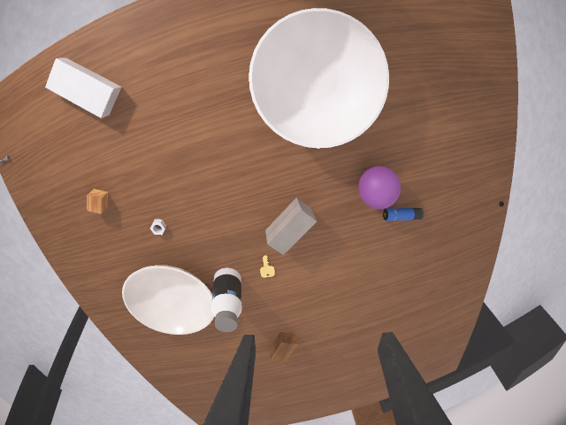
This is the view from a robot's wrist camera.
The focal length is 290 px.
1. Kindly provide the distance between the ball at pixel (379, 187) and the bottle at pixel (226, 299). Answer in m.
Approx. 0.246 meters.
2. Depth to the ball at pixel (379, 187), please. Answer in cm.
Approx. 34.6 centimeters.
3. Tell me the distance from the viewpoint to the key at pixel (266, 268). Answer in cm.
Approx. 44.4 centimeters.
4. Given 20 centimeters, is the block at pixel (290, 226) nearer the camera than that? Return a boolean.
False
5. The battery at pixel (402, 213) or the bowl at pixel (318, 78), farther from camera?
The battery.
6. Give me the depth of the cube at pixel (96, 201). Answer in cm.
Approx. 33.6 centimeters.
